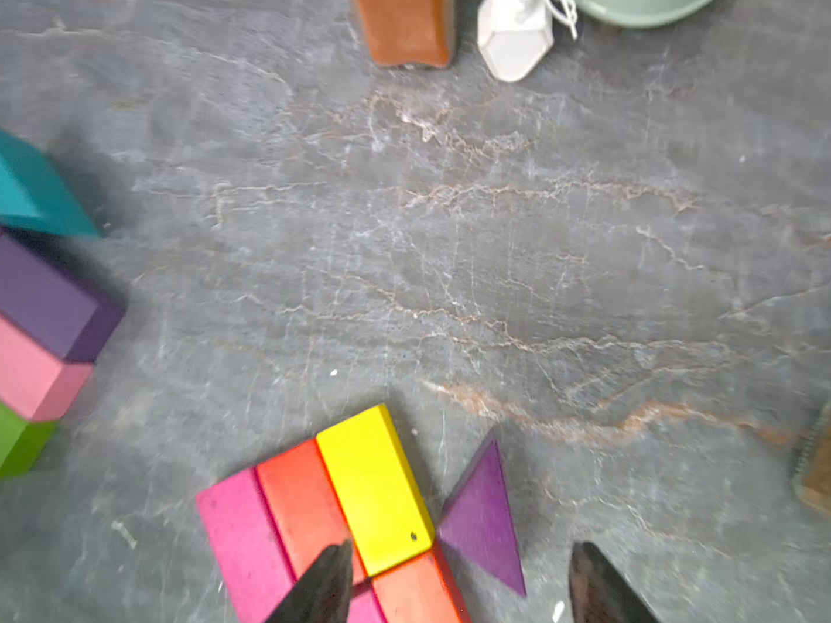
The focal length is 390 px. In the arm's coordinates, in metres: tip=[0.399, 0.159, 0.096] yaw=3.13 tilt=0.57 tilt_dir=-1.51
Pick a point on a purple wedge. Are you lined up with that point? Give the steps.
Purple wedge: at (482, 524)
Going straight down, the gripper lands at: (470, 494)
Gap right in the image ≈ 0.005 m
Gap up in the image ≈ -0.011 m
Image right, in the arm's axes = (cos(yaw), sin(yaw)) = (cos(3.13), sin(3.13)) = (-1.000, 0.012)
Image up, in the arm's axes = (-sin(yaw), cos(yaw)) = (-0.012, -1.000)
Move = gap right × image right + gap up × image up = 0.005 × (-1.000, 0.012) + (-0.011) × (-0.012, -1.000) = (-0.005, 0.011) m
Goal = tip + move = (0.399, 0.159) + (-0.005, 0.011) = (0.394, 0.170) m
Distance to move = √((-0.005)² + 0.011²) = 0.012 m
Lined up (within 0.02 m)? 0.012 < 0.02, so yes
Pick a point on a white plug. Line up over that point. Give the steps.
White plug: at (513, 37)
Going straight down, the gripper lands at: (470, 494)
Gap right in the image ≈ 0.017 m
Gap up in the image ≈ 0.175 m
Image right, in the arm's axes = (cos(yaw), sin(yaw)) = (cos(3.13), sin(3.13)) = (-1.000, 0.012)
Image up, in the arm's axes = (-sin(yaw), cos(yaw)) = (-0.012, -1.000)
Move = gap right × image right + gap up × image up = 0.017 × (-1.000, 0.012) + 0.175 × (-0.012, -1.000) = (-0.019, -0.175) m
Goal = tip + move = (0.399, 0.159) + (-0.019, -0.175) = (0.380, -0.016) m
Distance to move = √((-0.019)² + (-0.175)²) = 0.176 m
Already lined up (within 0.02 m)? 0.176 ≥ 0.02, so no
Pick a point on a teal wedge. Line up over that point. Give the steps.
Teal wedge: at (12, 184)
Going straight down, the gripper lands at: (470, 494)
Gap right in the image ≈ -0.199 m
Gap up in the image ≈ 0.119 m
Image right, in the arm's axes = (cos(yaw), sin(yaw)) = (cos(3.13), sin(3.13)) = (-1.000, 0.012)
Image up, in the arm's axes = (-sin(yaw), cos(yaw)) = (-0.012, -1.000)
Move = gap right × image right + gap up × image up = -0.199 × (-1.000, 0.012) + 0.119 × (-0.012, -1.000) = (0.198, -0.121) m
Goal = tip + move = (0.399, 0.159) + (0.198, -0.121) = (0.597, 0.038) m
Distance to move = √(0.198² + (-0.121)²) = 0.232 m
Already lined up (within 0.02 m)? 0.232 ≥ 0.02, so no
